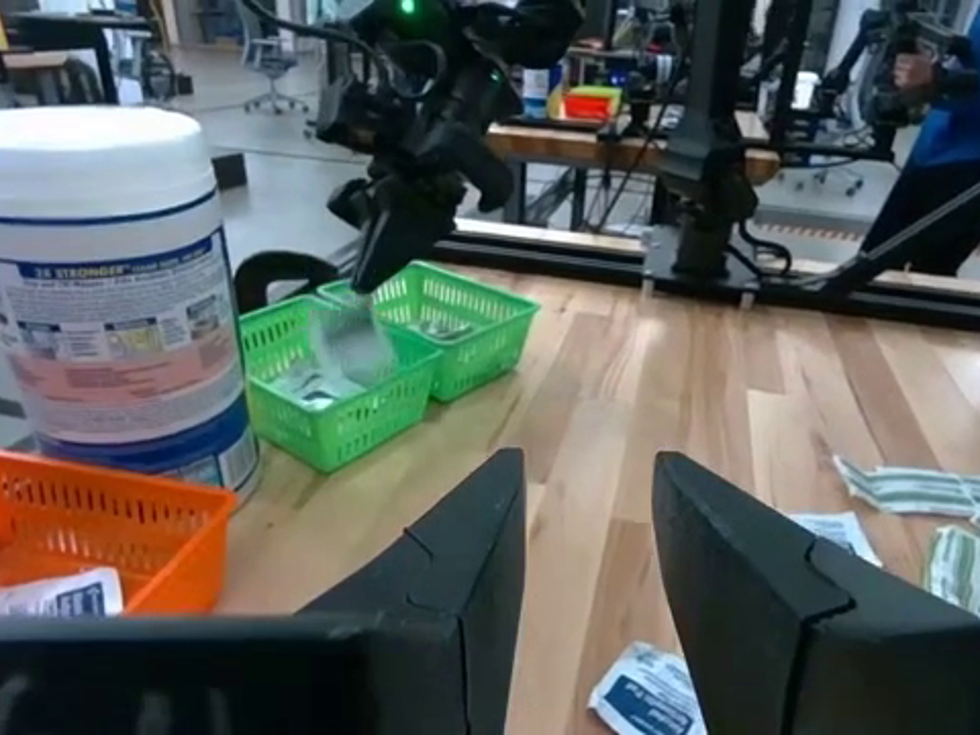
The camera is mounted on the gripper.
Suppose someone exchanges the positions of the green-and-white strip packet located at (x=960, y=562) and the white packet located at (x=644, y=703); where would the white packet located at (x=644, y=703) sit relative to the green-and-white strip packet located at (x=960, y=562) in the photo, left or right?

right

Would the green-and-white strip packet located at (x=960, y=562) survive a crop that discards everything to the right of the gripper?

no

Does the right half of the photo contain more or less of the orange bin located at (x=9, y=519) than the left half?

less

